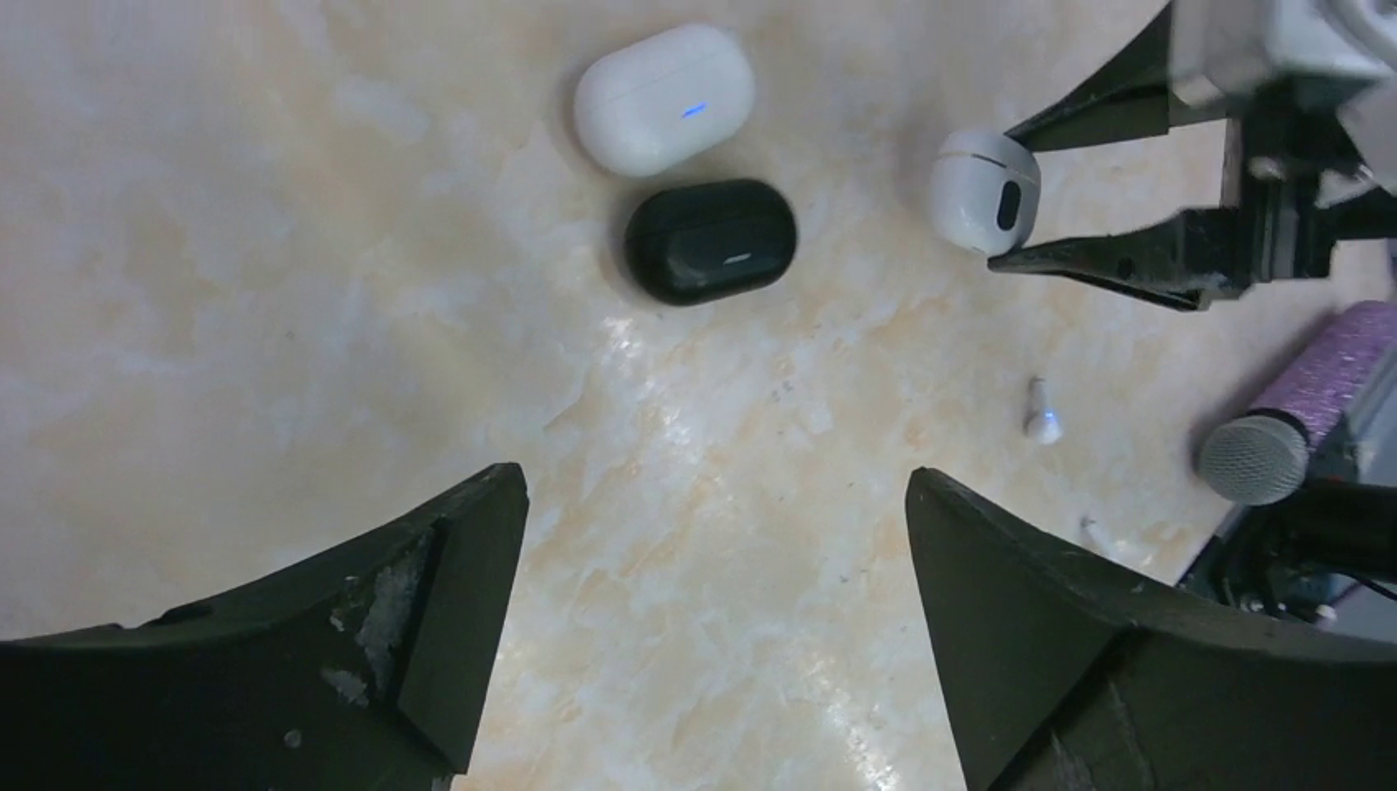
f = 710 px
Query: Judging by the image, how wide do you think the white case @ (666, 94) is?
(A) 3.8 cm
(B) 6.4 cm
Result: (A)
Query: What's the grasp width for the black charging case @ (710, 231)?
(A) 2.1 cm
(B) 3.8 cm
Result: (B)
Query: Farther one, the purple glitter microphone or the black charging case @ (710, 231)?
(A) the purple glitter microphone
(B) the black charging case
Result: (A)
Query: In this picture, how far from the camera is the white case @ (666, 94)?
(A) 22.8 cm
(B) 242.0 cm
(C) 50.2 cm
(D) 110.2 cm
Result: (A)
